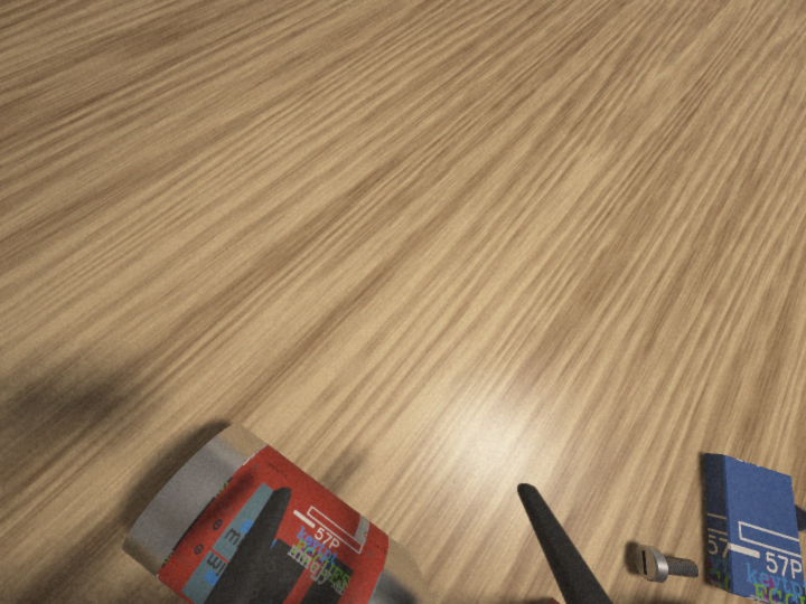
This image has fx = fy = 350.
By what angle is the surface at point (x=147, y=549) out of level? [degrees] 36 degrees
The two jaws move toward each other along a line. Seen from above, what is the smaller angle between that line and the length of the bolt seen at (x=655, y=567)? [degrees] 10 degrees
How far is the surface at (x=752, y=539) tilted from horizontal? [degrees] 0 degrees
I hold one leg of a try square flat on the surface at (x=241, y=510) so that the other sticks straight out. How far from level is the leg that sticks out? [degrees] 70 degrees
